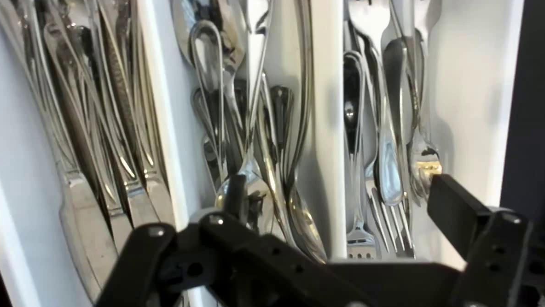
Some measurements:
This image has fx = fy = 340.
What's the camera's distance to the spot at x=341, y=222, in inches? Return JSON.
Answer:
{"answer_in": 8.0}
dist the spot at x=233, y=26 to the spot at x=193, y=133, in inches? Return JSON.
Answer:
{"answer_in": 2.6}
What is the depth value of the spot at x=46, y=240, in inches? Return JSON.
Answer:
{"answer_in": 7.8}
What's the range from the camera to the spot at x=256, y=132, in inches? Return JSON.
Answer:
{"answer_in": 8.3}
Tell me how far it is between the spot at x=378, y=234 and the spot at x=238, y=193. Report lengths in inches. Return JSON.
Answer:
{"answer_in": 5.8}
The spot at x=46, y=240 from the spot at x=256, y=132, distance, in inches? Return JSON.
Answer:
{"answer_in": 5.4}
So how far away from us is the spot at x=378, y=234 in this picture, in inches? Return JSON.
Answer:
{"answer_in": 9.5}
